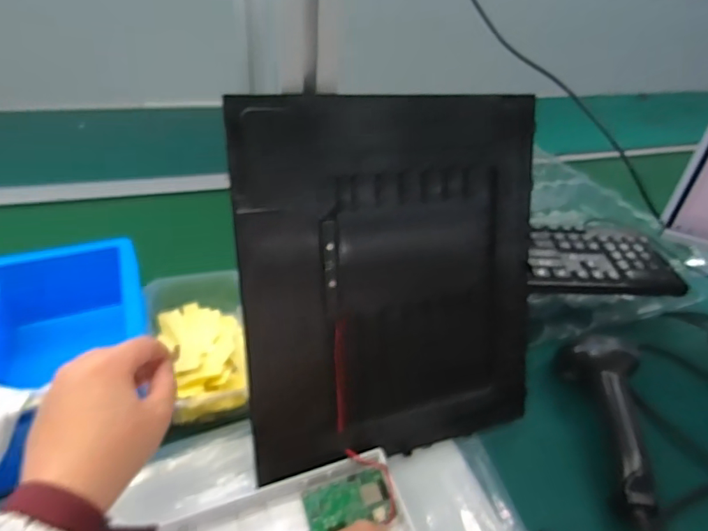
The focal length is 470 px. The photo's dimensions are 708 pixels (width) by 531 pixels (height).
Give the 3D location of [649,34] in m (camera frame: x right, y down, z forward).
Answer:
(0.421, -0.331, 0.619)

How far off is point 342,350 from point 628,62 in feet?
2.111

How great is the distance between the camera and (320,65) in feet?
1.009

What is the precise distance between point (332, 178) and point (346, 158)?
0.058ft

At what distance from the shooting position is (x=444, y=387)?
40.8 centimetres

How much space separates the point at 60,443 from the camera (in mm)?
266

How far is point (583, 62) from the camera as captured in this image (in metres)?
0.762

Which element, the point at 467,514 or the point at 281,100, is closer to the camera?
the point at 281,100

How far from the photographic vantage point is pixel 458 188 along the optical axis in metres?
0.366

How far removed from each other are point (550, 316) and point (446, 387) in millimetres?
213

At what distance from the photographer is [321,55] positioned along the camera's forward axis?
11.96 inches

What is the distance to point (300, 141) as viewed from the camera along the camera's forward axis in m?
0.315

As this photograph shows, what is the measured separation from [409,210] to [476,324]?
120mm

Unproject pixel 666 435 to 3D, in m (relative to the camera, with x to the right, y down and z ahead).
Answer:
(0.287, 0.155, 0.431)

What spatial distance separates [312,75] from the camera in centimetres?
30.9

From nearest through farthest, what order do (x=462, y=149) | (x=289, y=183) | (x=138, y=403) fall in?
(x=138, y=403), (x=289, y=183), (x=462, y=149)

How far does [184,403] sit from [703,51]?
696 mm

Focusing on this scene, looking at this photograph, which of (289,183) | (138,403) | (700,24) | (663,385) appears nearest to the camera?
(138,403)

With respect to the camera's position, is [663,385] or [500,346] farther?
[663,385]

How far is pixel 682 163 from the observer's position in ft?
1.733

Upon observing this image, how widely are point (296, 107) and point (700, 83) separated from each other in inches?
21.79

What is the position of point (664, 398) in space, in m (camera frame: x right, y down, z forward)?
(0.300, 0.127, 0.451)
